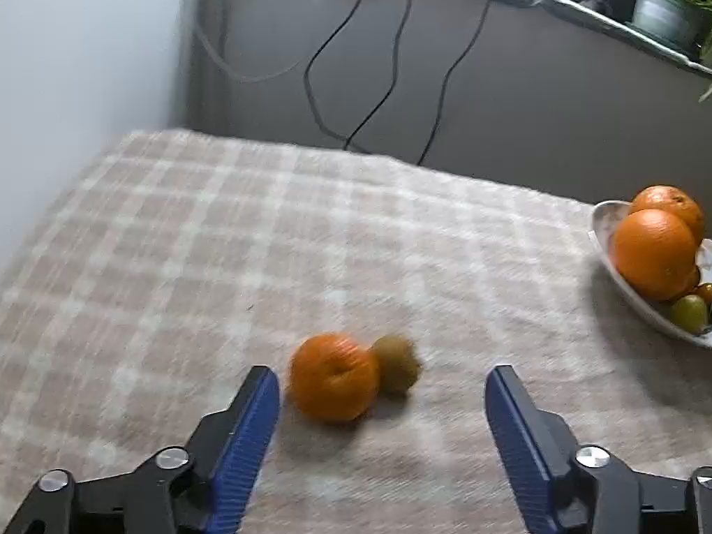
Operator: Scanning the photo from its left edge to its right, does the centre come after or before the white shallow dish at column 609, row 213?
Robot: Before.
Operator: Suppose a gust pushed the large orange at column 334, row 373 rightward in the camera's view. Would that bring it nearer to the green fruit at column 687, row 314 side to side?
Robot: Yes.
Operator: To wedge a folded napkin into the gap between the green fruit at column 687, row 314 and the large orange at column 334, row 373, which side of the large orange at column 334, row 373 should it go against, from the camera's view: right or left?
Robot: Right.
